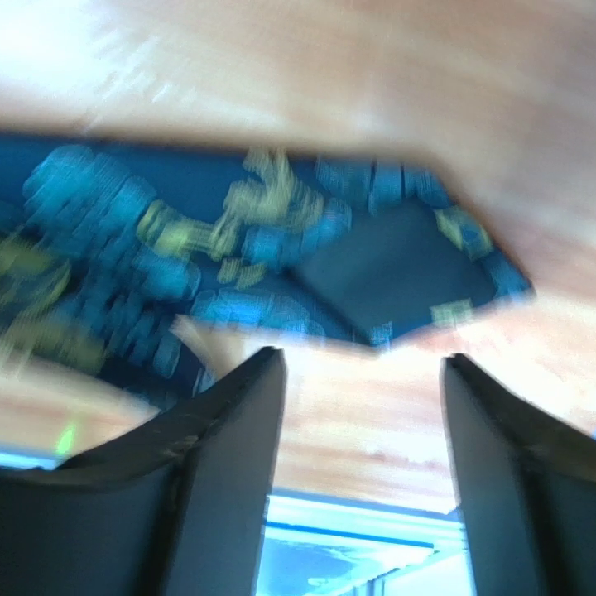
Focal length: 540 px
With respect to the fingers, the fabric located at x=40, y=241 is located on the left.
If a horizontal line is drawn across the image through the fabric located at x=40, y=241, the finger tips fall below it.
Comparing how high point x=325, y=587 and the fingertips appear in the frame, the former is lower.
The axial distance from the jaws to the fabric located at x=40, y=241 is 2.3 centimeters.
